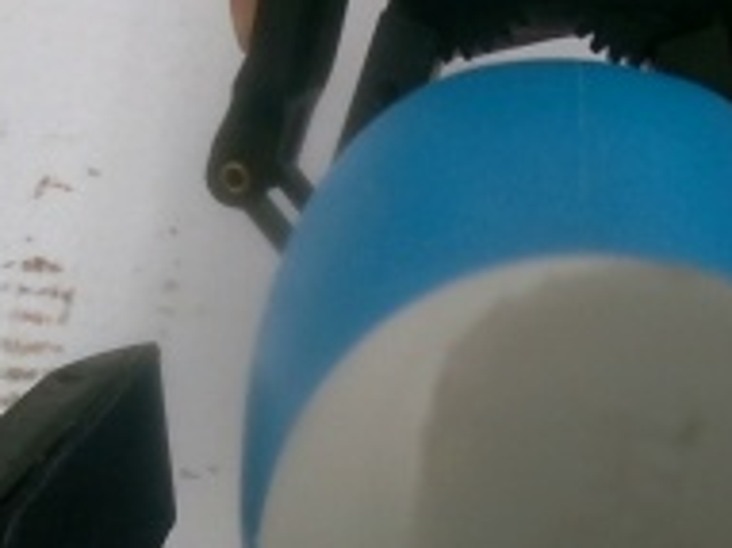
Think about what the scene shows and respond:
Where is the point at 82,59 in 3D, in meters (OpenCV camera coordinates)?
(-0.117, -0.088, 0.359)

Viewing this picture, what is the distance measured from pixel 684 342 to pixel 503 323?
0.039 ft

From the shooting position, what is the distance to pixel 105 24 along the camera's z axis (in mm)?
360

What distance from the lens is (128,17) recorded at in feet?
1.180

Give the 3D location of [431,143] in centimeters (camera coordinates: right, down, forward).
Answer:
(0.6, -1.1, 7.4)

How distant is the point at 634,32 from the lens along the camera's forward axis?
4.19 inches

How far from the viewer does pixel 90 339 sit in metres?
0.345

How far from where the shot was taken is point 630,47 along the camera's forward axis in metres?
0.111

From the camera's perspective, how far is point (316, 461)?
5.4cm

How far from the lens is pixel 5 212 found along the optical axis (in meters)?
0.353

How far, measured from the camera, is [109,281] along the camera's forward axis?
34.8 centimetres

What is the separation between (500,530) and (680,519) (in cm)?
1.2

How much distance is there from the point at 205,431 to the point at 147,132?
0.412ft

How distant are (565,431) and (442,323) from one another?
10 millimetres

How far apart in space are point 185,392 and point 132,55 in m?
0.142

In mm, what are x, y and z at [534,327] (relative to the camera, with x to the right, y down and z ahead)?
(11, 4, 53)

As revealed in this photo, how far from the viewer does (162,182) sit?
0.351 m
